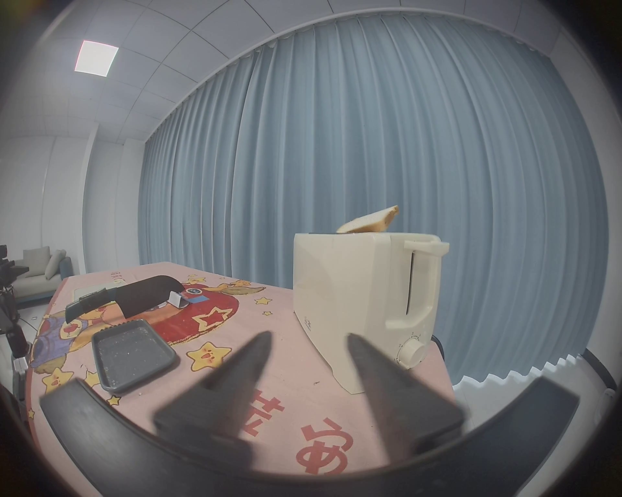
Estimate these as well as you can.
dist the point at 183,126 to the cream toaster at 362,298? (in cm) around 275.8 cm
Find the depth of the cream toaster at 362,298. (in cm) around 13.2 cm
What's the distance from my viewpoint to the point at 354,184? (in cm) around 80.2 cm
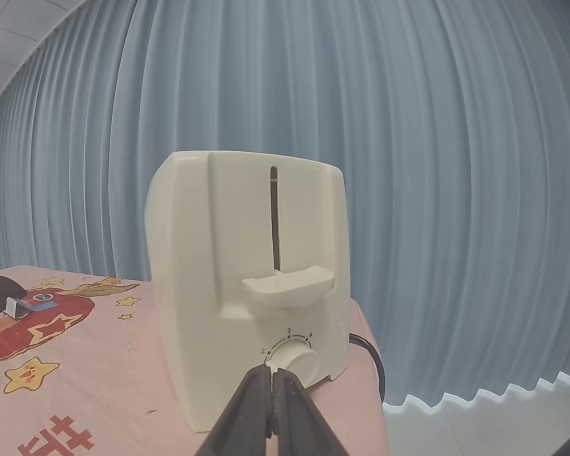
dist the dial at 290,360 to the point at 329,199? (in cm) around 9.7 cm
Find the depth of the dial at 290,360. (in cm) around 10.8 cm
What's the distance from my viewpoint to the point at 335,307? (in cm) around 14.5 cm
